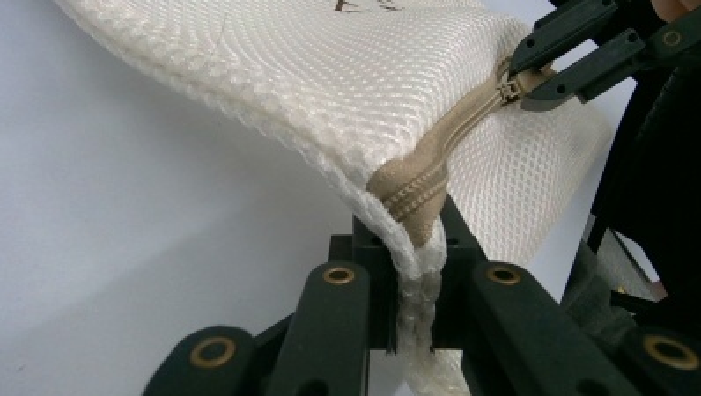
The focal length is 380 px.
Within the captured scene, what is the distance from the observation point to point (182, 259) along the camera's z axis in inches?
3.86

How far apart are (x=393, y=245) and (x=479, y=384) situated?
2.8 centimetres

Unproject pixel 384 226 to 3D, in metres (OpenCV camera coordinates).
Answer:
(0.007, 0.005, 0.075)

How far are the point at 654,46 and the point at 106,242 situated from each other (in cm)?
17.6

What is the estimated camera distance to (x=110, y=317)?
0.084 meters

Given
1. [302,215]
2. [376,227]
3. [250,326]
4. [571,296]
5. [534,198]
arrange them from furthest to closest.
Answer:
[571,296] > [534,198] > [302,215] > [250,326] > [376,227]

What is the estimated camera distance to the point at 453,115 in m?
0.111

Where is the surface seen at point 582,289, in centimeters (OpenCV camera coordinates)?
(16.4, 6.5, 26.6)

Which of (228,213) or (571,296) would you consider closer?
(228,213)

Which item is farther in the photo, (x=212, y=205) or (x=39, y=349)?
(x=212, y=205)

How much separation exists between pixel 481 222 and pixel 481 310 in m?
0.082

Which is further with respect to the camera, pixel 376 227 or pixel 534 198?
pixel 534 198

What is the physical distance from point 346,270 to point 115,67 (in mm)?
103

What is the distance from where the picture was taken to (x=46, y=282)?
83 mm

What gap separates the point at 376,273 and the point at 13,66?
112 mm

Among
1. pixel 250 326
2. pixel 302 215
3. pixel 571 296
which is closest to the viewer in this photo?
pixel 250 326

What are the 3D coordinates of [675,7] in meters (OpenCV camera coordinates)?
(0.130, -0.076, 0.148)

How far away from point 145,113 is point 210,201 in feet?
0.112

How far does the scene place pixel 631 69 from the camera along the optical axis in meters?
0.130

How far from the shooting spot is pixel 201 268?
99 mm

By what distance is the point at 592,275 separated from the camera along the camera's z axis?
27.9cm

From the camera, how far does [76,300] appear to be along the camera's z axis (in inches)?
3.28

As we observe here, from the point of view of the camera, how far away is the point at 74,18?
9.8cm
